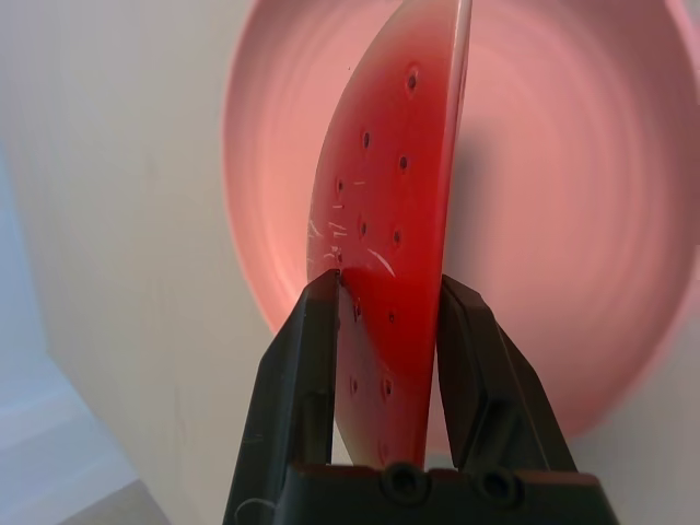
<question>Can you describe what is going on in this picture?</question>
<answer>A black two-fingered gripper is holding a toy slice of watermelon, which is red with dark seed marks. Behind it is a round pink dish resting on a pale surface. The background at the left edge is bluish and blurry.</answer>
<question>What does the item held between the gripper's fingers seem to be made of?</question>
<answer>It looks like shiny, hard plastic.</answer>
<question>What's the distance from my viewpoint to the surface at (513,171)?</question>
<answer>14.4 cm</answer>
